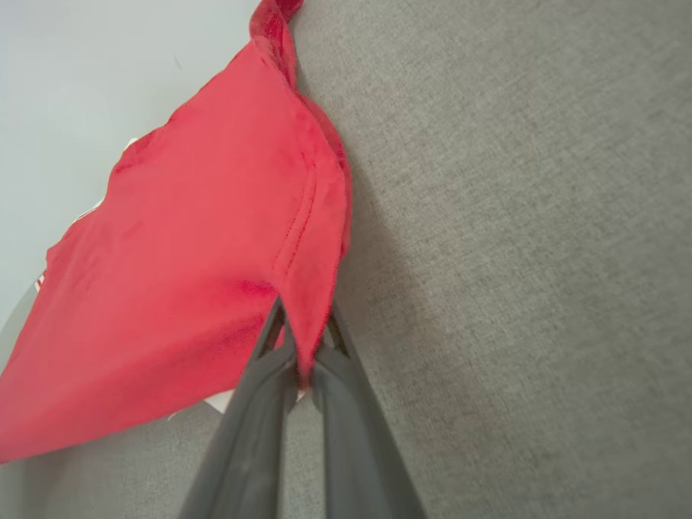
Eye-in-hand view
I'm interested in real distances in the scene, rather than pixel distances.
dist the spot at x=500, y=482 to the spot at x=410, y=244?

3.3 in.

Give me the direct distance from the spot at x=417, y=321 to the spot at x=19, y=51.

25.6 in.

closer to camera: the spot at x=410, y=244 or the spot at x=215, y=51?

The spot at x=410, y=244.

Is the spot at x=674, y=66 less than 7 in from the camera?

Yes.

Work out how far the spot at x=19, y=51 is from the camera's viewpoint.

18.9 in.

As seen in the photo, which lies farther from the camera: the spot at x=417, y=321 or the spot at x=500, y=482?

The spot at x=417, y=321.

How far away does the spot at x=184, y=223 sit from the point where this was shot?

8.5 in.

